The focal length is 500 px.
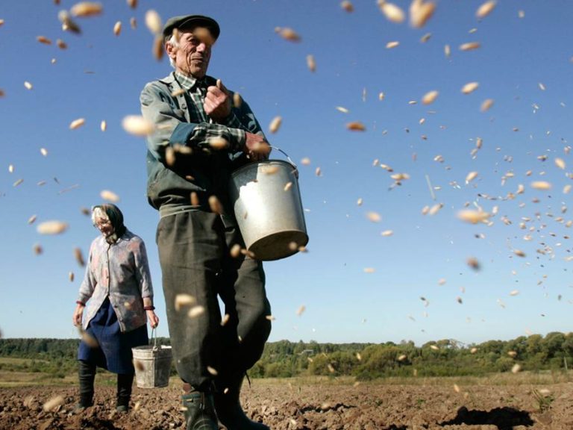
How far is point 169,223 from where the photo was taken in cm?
277

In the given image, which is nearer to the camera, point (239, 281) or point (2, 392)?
point (239, 281)

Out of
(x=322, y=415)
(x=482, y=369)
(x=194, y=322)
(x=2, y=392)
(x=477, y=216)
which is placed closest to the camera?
(x=194, y=322)

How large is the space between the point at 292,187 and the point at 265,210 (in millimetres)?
237

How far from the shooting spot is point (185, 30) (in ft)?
9.89

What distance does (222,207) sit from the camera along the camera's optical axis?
2.85 metres

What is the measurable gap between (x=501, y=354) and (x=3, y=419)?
11791 millimetres

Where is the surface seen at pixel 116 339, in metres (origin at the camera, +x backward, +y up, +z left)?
(-5.18, -1.31, 1.79)

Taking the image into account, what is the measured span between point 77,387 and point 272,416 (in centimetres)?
840

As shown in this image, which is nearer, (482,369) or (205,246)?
(205,246)

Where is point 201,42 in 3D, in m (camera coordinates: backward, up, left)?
(-3.03, 1.05, 0.53)

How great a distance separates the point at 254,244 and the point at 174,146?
26.4 inches

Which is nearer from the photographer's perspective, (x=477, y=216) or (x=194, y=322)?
(x=194, y=322)

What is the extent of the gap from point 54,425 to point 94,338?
1.25 meters

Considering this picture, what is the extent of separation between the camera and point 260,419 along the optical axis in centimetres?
484

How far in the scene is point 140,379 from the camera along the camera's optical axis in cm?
504

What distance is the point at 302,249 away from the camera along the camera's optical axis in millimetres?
2859

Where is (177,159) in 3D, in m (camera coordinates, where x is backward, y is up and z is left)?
(-2.64, 0.30, 0.59)

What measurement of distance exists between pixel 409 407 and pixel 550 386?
3395mm

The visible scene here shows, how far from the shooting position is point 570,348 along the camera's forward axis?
13.0 meters

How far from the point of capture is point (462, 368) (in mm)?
12654

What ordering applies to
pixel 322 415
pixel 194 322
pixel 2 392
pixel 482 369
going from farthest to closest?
1. pixel 482 369
2. pixel 2 392
3. pixel 322 415
4. pixel 194 322

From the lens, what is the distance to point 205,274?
268 cm
